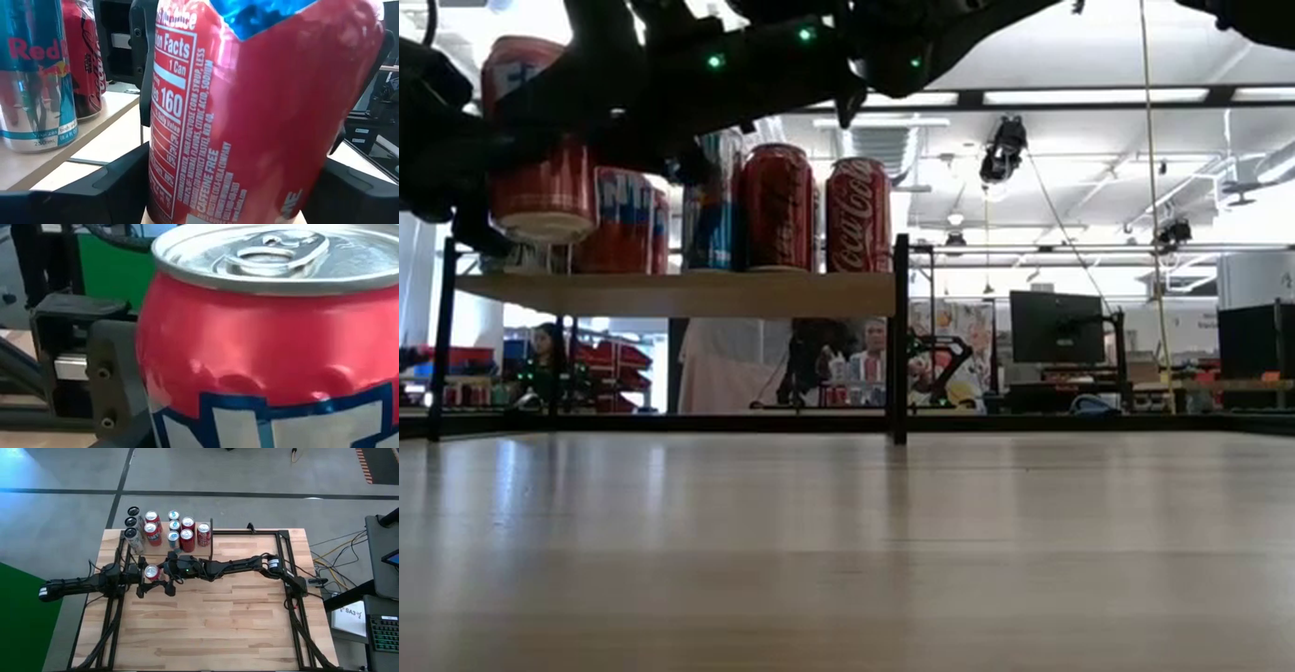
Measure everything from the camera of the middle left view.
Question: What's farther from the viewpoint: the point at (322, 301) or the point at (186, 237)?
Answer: The point at (186, 237)

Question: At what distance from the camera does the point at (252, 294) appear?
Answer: Approximately 6.0 cm

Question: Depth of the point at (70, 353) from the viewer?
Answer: Approximately 16.6 cm

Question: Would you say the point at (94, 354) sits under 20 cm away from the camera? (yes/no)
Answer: Yes

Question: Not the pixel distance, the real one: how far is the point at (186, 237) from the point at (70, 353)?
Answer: Approximately 10.2 cm

